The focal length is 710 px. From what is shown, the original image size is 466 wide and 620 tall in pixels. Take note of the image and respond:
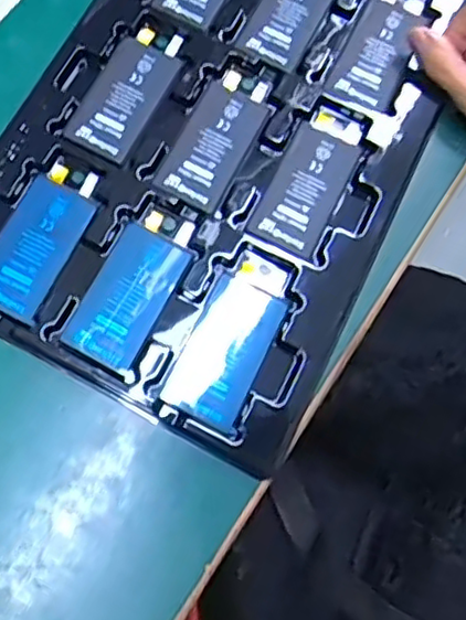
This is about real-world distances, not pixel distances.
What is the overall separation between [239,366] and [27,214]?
0.150 meters

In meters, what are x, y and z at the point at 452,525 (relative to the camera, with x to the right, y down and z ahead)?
(0.132, 0.130, 0.462)

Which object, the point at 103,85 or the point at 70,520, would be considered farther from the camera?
the point at 103,85

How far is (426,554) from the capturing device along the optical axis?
461 millimetres

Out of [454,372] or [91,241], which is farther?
[454,372]

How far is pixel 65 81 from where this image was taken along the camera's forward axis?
0.414 m

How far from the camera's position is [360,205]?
424 millimetres

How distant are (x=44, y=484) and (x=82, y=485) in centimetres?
2.0

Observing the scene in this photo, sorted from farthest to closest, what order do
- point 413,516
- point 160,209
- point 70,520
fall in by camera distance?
point 413,516 > point 160,209 > point 70,520

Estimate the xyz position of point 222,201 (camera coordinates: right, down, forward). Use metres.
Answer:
(-0.006, -0.065, 0.417)

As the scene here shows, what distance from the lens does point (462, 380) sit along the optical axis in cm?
49.8

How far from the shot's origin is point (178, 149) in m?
0.420

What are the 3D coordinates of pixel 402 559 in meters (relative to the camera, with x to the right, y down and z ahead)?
(0.103, 0.152, 0.466)

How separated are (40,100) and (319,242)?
0.616 feet

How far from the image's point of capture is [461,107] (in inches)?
17.09

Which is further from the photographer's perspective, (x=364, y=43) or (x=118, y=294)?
(x=364, y=43)

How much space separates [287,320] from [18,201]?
0.171 m

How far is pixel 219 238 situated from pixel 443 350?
19.2 cm

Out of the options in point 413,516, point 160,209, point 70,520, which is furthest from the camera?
point 413,516

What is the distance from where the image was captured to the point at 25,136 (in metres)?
0.405

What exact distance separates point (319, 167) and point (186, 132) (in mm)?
84

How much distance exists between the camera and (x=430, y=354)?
0.501 m

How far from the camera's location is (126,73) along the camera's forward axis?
428 mm
